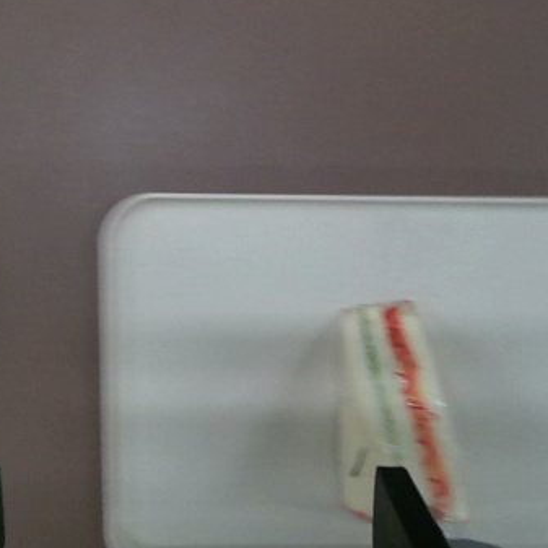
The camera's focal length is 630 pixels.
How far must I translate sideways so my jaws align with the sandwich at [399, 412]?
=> 4.4 in to the right
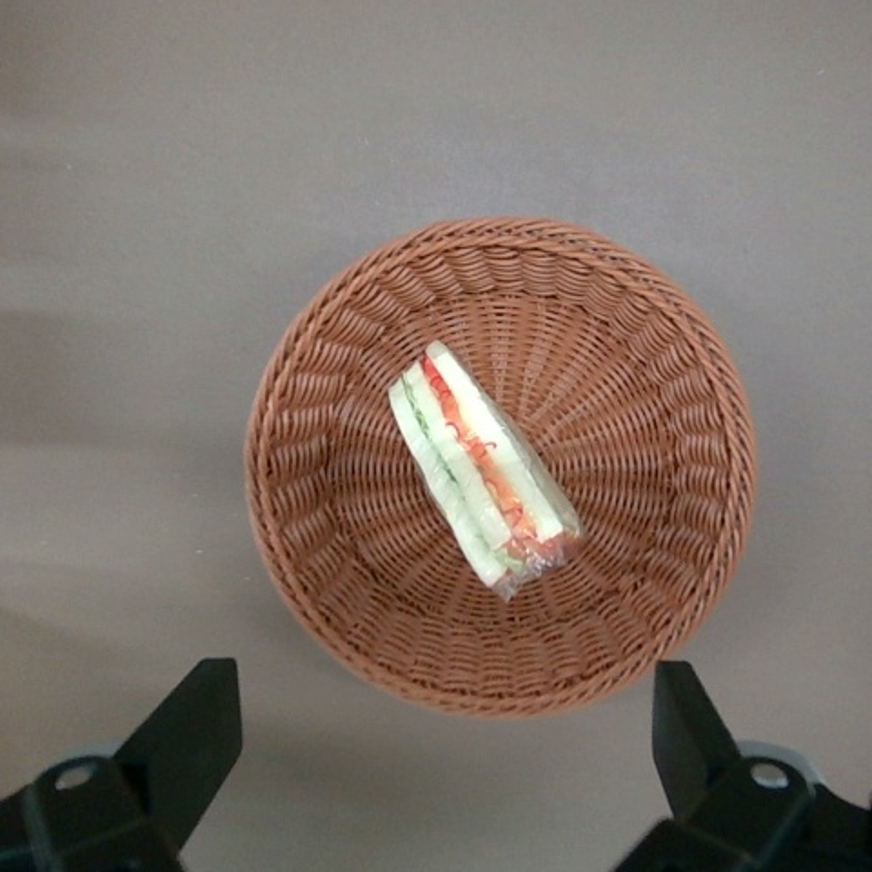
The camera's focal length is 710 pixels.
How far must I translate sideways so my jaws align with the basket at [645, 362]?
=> 4.0 in to the right
